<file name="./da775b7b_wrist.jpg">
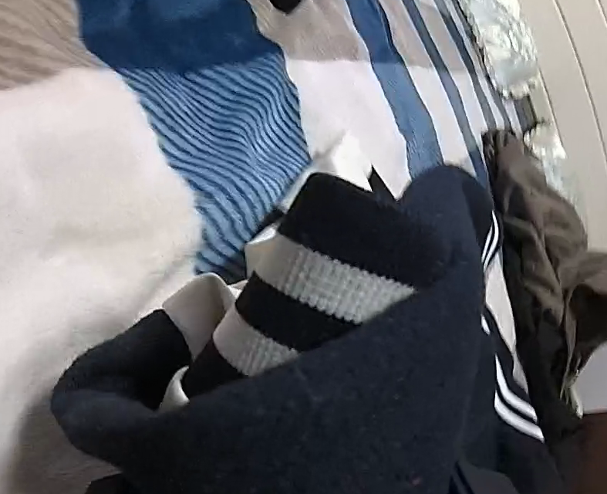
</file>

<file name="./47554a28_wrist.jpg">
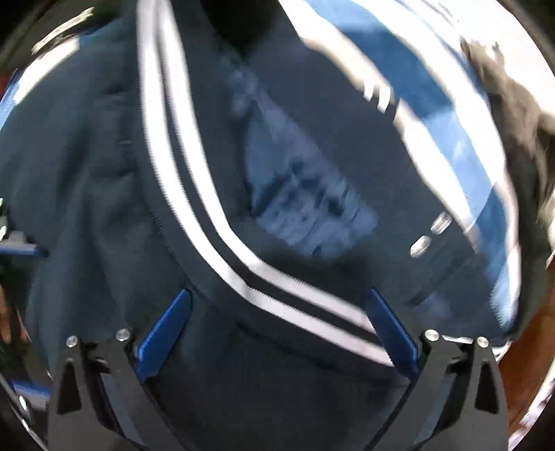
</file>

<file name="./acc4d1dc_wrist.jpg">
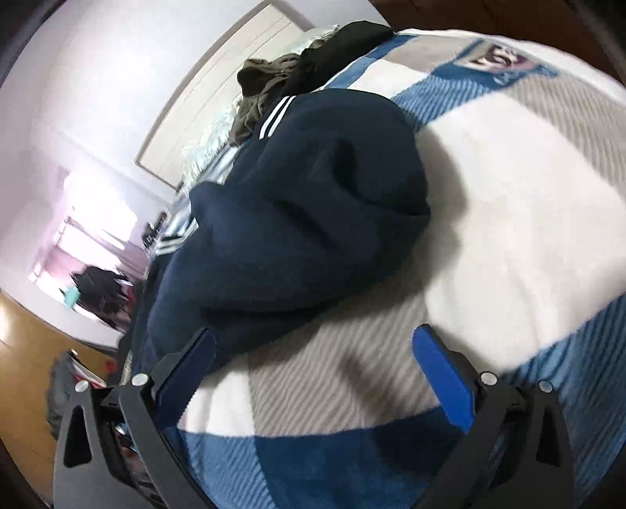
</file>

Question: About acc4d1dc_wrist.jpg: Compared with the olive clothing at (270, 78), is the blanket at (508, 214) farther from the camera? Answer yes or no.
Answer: no

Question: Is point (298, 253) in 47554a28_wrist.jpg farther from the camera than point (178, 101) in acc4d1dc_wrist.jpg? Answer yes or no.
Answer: no

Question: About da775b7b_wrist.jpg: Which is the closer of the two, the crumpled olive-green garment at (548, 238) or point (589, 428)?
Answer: crumpled olive-green garment at (548, 238)

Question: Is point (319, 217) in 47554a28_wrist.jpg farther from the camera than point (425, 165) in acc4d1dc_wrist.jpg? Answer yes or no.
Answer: no

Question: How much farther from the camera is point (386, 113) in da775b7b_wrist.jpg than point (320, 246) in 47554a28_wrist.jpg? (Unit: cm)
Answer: 29.9

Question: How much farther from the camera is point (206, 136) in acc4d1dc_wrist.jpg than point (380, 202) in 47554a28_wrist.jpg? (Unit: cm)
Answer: 131.2

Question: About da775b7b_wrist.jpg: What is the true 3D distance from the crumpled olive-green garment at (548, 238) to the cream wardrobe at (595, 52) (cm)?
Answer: 106.1

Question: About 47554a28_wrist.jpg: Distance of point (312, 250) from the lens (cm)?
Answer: 11.5

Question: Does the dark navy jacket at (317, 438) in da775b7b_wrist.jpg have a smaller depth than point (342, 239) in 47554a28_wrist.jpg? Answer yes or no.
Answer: yes

